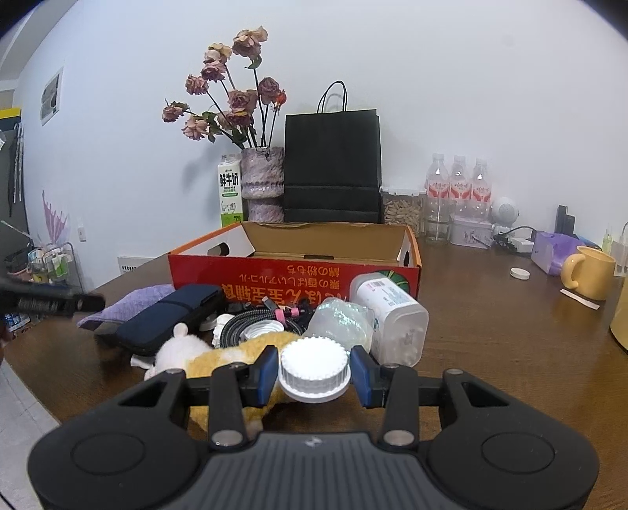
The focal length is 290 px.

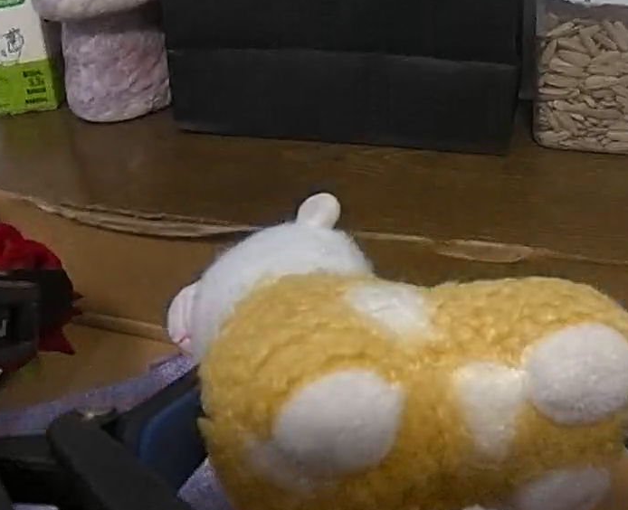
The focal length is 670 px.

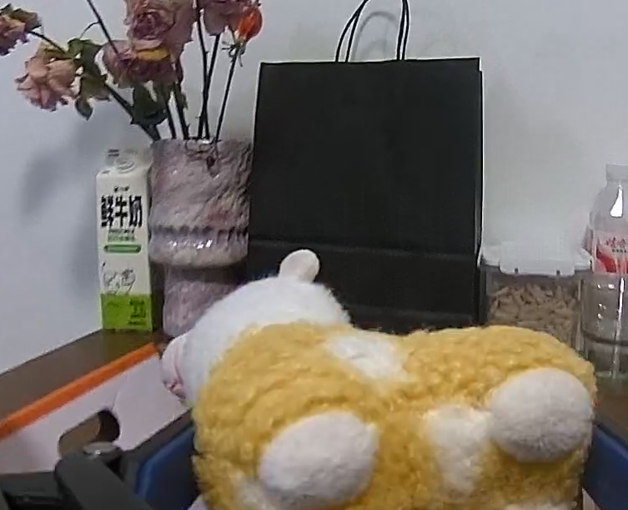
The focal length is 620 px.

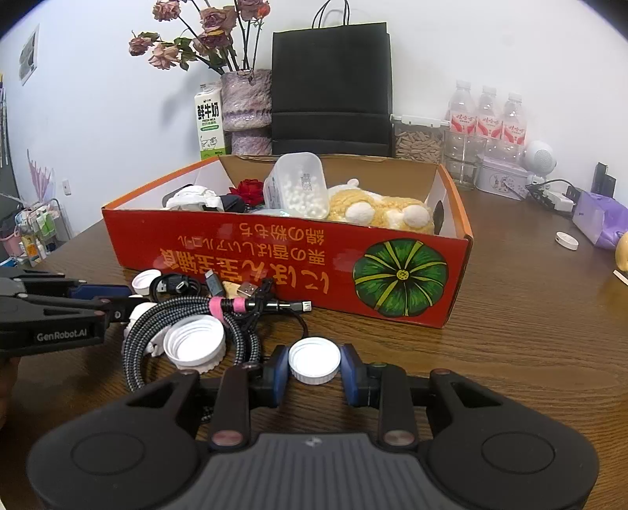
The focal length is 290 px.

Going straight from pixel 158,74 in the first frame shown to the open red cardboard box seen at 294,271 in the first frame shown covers 118 cm.
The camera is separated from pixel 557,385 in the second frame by 10 cm.
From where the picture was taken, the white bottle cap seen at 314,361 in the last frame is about 16 cm away.
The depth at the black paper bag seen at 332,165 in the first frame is 72 cm.
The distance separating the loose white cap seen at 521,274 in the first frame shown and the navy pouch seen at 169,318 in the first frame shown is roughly 56 cm.
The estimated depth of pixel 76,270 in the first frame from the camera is 144 cm.
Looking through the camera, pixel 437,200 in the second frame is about 41 cm away.
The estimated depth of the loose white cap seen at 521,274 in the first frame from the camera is 45 cm.
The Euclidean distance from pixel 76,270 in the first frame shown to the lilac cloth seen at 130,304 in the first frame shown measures 177 cm.
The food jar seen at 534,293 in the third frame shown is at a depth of 62 cm.
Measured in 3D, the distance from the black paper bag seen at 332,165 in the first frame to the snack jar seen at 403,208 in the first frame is 21 cm.
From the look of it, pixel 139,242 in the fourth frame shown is 24 cm from the camera.
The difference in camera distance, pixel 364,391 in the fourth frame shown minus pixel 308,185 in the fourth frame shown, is -15 cm.
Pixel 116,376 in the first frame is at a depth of 24 cm.
